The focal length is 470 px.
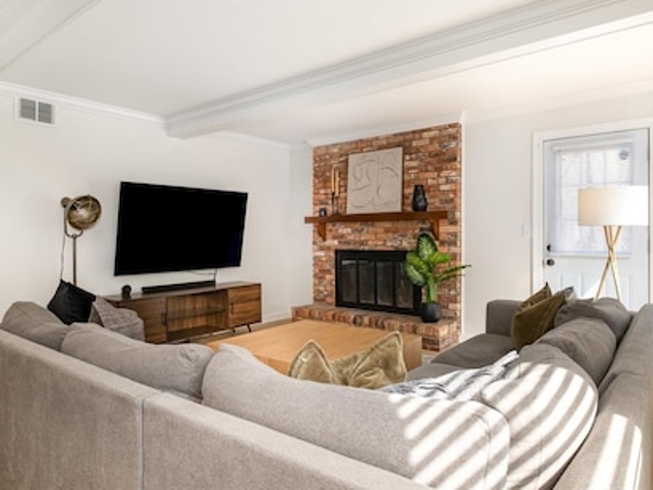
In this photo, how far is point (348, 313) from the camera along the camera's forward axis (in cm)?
546

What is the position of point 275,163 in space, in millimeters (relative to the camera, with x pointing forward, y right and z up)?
(6354, -700, 1104)

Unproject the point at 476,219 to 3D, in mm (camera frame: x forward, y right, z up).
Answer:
(5012, 1555, 271)

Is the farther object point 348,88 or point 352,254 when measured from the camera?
point 352,254

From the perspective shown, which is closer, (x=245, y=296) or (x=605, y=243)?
(x=605, y=243)

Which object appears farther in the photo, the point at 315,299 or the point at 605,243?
the point at 315,299

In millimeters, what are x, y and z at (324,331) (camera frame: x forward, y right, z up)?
(3813, -20, -685)

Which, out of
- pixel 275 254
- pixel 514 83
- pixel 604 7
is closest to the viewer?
pixel 604 7

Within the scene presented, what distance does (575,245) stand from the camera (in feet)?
14.6

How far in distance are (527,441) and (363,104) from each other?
3961 mm

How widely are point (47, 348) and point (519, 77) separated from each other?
375 cm

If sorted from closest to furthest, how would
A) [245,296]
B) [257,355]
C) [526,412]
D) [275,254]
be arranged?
[526,412], [257,355], [245,296], [275,254]

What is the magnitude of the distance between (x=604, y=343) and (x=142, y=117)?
4.46m

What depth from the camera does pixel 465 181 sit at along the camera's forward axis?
200 inches

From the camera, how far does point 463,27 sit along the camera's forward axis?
2.84 m

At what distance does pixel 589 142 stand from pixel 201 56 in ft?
11.3

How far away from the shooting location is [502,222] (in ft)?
15.9

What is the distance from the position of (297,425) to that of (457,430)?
0.36 meters

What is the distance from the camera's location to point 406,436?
3.16 ft

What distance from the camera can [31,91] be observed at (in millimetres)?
3928

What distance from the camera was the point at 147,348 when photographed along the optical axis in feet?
5.09

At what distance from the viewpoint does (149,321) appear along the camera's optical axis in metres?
4.46

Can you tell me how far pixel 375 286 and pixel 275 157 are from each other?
2225mm
